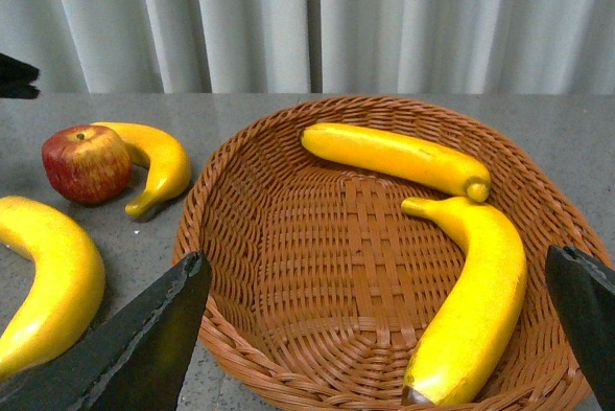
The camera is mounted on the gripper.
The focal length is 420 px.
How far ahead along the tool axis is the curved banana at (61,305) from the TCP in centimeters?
About 9.5 cm, forward only.
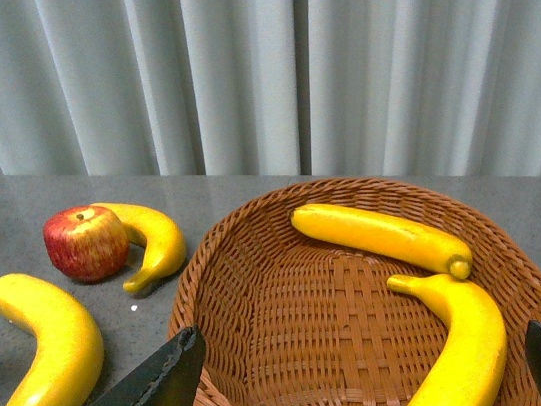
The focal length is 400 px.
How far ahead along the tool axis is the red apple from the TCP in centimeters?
About 24.2 cm, forward only.
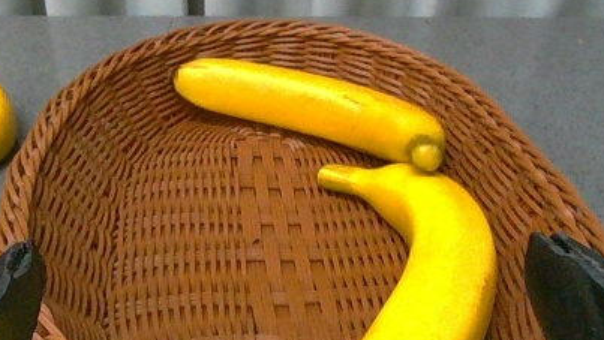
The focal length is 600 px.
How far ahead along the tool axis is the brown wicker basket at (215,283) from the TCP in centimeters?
About 14.0 cm, forward only.
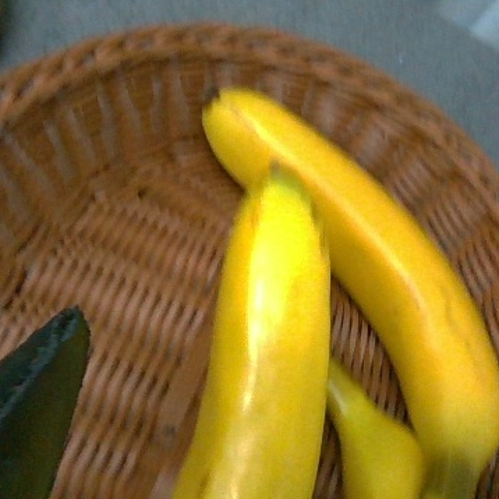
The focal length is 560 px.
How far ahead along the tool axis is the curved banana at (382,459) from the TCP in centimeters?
About 4.9 cm, forward only.
